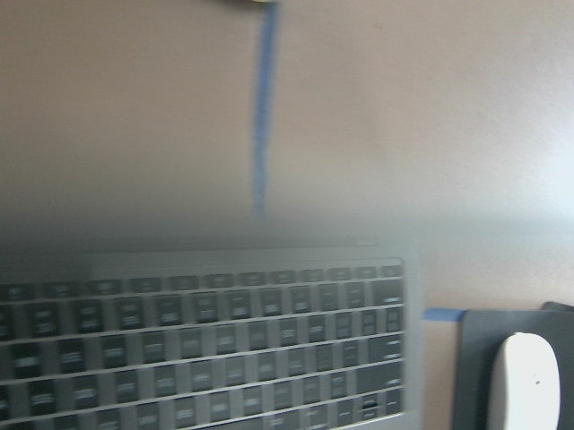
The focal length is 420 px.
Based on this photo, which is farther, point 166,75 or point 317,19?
point 317,19

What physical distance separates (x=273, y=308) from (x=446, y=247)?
0.141 metres

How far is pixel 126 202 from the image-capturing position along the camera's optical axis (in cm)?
21.8

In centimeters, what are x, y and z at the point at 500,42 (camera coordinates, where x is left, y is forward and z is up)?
(-16.4, 32.2, 13.6)

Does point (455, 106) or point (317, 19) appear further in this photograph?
point (455, 106)

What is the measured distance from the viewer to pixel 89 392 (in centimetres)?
21.0

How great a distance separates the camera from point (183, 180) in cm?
22.9

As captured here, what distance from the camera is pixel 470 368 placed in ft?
1.042

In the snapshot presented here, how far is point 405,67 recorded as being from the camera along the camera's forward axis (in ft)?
0.941

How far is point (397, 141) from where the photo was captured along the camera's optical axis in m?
0.286

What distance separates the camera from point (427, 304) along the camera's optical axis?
301mm

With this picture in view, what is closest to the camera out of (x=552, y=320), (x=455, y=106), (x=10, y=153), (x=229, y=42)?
(x=10, y=153)

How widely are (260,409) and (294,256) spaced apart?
0.307 feet

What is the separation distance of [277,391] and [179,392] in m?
0.059

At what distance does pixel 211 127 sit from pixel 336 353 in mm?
161

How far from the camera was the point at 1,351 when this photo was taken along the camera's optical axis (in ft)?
0.638

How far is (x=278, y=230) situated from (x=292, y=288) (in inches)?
1.42

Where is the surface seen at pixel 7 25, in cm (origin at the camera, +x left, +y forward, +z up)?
(13.2, 19.4, 9.0)

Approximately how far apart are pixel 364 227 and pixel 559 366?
22.5 centimetres

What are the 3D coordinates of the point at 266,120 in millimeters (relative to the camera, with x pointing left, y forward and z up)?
(12, 248, 58)

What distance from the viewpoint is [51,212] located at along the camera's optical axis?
0.204 m

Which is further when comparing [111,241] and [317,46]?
[317,46]

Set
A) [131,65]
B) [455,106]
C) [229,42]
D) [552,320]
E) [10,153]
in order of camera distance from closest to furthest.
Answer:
1. [10,153]
2. [131,65]
3. [229,42]
4. [455,106]
5. [552,320]
